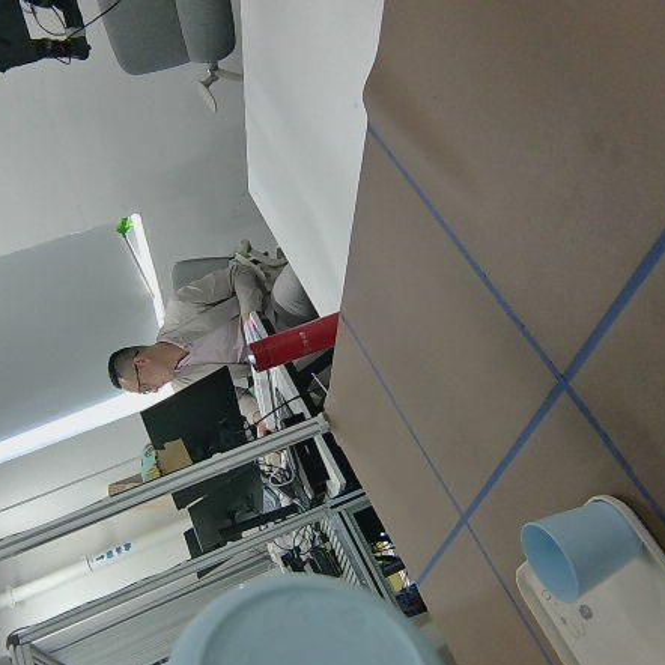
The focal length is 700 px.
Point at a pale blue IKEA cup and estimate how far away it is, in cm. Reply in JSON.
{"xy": [573, 548], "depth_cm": 61.4}
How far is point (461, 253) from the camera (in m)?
0.757
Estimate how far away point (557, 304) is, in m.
0.632
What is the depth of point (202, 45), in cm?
234.9
